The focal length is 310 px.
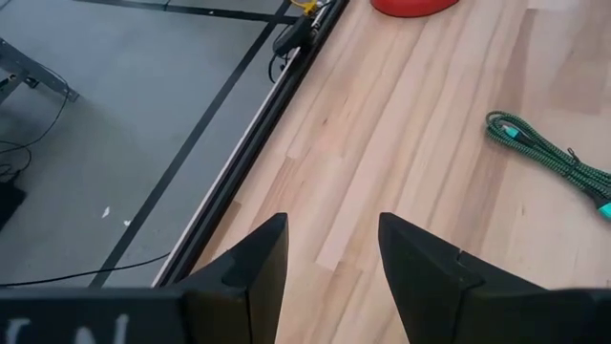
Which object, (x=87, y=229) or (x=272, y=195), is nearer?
(x=272, y=195)

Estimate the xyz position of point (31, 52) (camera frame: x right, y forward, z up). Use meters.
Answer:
(-2.441, 2.696, 1.081)

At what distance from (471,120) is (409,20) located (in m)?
0.194

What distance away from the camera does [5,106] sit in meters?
2.418

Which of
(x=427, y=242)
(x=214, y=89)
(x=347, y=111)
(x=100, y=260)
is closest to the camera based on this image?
(x=427, y=242)

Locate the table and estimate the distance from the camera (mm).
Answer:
(328, 277), 315 mm

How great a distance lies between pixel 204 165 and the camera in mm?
1588

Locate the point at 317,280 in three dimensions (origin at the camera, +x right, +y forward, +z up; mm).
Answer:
(10, 317, -108)

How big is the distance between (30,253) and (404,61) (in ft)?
6.971

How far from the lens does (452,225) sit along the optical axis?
0.304 m

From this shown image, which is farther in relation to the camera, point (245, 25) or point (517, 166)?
point (245, 25)

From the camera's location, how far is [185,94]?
1889 mm

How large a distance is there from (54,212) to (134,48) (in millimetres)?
1294

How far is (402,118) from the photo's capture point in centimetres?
37.6

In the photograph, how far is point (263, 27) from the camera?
1.973m

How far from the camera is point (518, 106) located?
0.341m

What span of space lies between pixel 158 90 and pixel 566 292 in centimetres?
225.7

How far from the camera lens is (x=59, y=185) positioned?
72.00 inches
